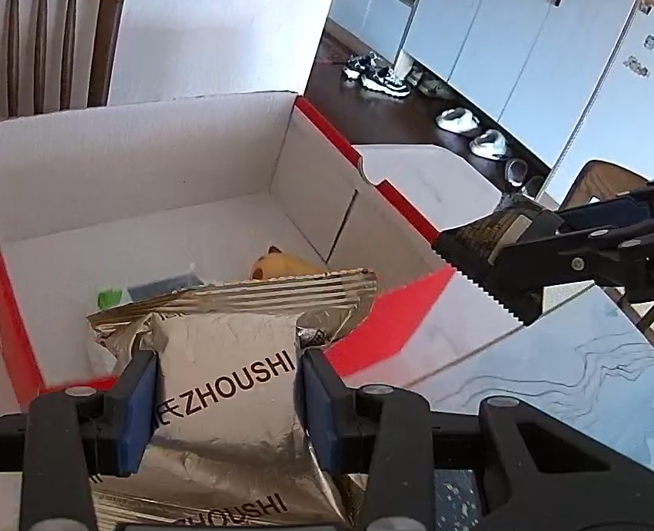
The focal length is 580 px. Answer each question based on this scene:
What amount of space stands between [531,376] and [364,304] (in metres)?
0.37

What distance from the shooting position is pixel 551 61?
2.08 m

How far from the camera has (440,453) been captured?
9.9 cm

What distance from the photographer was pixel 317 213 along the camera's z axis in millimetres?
489

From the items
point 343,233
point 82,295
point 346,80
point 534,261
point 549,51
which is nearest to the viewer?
point 534,261

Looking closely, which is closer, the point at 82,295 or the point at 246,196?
the point at 82,295

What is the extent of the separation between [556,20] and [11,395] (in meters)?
2.28

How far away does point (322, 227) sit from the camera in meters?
0.49

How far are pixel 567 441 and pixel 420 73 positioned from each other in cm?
285.6

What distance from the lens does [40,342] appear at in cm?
34.8

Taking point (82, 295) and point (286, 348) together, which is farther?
point (82, 295)

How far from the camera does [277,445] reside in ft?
0.45

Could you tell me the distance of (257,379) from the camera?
144 millimetres

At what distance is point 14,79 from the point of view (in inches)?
36.93

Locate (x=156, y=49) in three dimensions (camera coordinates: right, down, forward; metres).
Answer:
(-0.353, -0.459, 1.120)

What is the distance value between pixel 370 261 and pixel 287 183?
0.12 metres

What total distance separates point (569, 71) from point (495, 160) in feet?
1.86

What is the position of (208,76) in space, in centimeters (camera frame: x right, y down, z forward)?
(-26.5, -43.5, 125.4)

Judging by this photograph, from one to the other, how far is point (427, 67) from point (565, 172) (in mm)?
859

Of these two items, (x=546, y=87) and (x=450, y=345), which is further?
(x=546, y=87)

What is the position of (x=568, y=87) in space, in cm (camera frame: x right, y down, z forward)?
(97.5, -66.8, 205.4)

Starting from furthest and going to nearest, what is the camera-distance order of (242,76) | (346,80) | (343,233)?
(346,80)
(242,76)
(343,233)

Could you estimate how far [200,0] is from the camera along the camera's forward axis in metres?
1.10
